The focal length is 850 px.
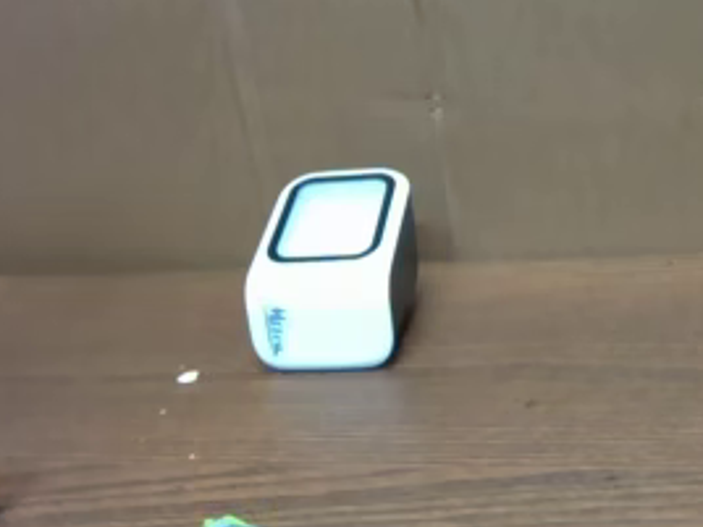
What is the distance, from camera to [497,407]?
460 millimetres

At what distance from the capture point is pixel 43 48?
708 millimetres

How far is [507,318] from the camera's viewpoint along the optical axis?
21.77 inches

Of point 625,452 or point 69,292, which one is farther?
point 69,292

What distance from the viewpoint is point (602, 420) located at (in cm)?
42.6

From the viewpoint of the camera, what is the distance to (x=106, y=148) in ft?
2.38

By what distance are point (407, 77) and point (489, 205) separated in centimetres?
11.0

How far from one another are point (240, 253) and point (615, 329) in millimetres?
332

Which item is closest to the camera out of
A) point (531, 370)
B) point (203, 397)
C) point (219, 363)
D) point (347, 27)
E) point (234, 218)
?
point (531, 370)

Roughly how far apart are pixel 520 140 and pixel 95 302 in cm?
34.9

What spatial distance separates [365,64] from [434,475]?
1.069ft

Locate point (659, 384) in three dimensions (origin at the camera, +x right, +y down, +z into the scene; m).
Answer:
(0.169, 0.067, 0.446)

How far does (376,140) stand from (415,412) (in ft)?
0.81

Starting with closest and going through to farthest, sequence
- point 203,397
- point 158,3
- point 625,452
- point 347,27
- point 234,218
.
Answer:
point 625,452 < point 203,397 < point 347,27 < point 158,3 < point 234,218

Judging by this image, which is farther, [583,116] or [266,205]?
[266,205]

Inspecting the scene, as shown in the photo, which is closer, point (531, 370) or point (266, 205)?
point (531, 370)

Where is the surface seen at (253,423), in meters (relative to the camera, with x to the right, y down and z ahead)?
(-0.052, 0.090, 0.493)

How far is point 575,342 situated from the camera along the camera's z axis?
507 millimetres

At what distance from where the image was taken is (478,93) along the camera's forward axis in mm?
604

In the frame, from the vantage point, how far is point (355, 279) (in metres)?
0.51

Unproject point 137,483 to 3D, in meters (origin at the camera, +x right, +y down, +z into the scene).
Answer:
(-0.106, 0.113, 0.461)

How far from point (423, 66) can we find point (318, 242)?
0.16 m

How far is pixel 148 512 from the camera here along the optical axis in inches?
17.20
